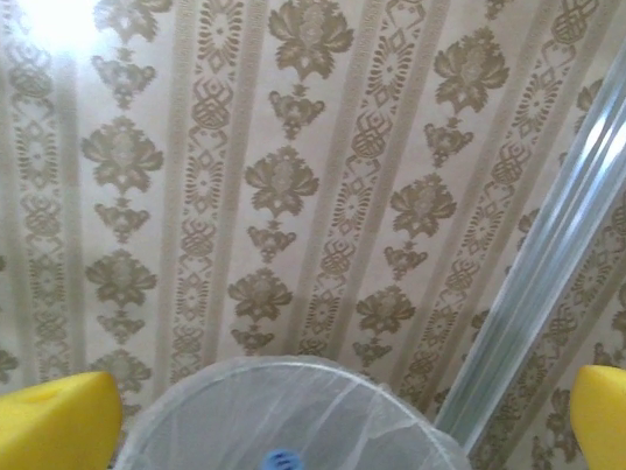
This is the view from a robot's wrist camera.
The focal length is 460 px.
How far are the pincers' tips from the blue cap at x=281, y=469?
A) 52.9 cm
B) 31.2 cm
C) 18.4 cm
B
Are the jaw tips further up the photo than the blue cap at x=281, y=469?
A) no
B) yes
B
